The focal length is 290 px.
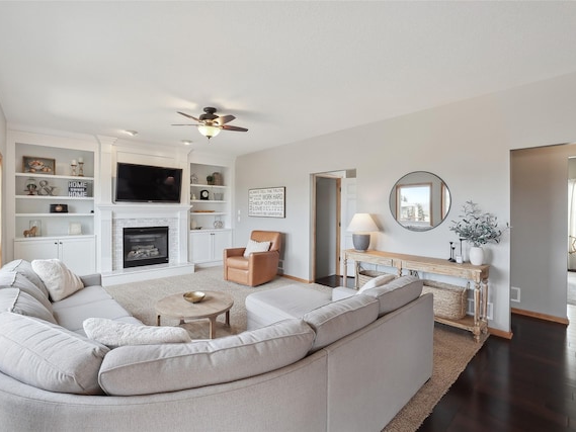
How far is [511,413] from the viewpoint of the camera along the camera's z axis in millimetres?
1952

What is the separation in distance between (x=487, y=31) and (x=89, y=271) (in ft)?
20.0

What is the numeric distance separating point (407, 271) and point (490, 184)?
1375 mm

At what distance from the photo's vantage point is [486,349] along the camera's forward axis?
9.33ft

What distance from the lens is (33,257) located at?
4459 millimetres

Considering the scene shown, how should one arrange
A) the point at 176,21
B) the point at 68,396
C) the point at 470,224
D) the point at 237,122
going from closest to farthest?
the point at 68,396 < the point at 176,21 < the point at 470,224 < the point at 237,122

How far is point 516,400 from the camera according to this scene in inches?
82.1

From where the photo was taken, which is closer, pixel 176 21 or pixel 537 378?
pixel 176 21

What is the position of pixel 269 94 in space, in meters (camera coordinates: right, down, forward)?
(-0.20, -1.33, 3.18)

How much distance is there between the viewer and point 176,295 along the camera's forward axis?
3095 millimetres

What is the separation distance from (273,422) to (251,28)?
231 cm

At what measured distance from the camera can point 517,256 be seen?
3.79 metres

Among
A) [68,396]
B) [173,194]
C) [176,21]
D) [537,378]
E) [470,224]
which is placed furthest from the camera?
[173,194]

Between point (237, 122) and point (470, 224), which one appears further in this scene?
point (237, 122)

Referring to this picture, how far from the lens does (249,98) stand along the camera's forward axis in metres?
3.27

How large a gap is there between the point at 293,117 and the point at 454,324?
10.3 feet

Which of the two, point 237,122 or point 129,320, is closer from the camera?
point 129,320

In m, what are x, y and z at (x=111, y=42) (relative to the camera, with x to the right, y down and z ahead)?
(-1.35, -1.32, 2.18)

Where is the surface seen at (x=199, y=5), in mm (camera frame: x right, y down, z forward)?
(-555, -1319, 1806)

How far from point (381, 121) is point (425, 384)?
3.26 metres

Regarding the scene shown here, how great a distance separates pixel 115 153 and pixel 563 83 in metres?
6.22

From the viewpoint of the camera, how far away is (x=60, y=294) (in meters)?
2.68

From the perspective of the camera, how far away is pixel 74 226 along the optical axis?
5013 mm
